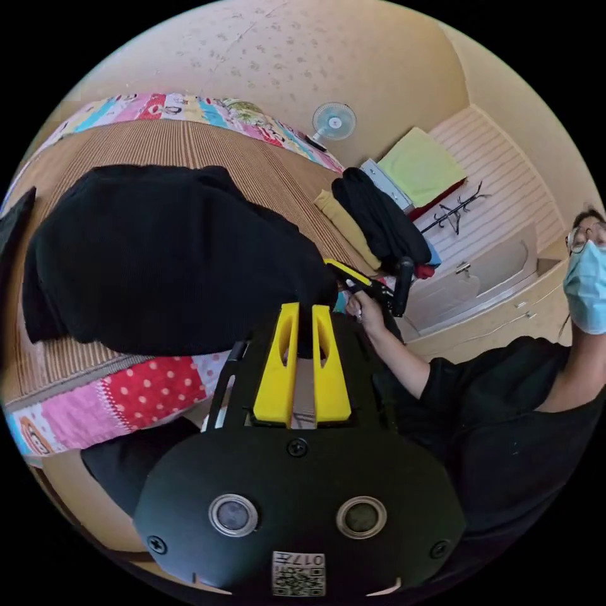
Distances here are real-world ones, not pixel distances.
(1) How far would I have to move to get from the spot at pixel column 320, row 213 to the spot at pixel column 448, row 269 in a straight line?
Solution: 2.54 m or so.
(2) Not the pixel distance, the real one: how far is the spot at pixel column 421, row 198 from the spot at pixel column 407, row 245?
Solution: Estimated: 2.30 m.
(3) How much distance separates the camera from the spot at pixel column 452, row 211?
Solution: I'd estimate 1.82 m.
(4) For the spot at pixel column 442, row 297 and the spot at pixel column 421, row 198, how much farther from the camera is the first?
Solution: It's 0.32 m deeper.
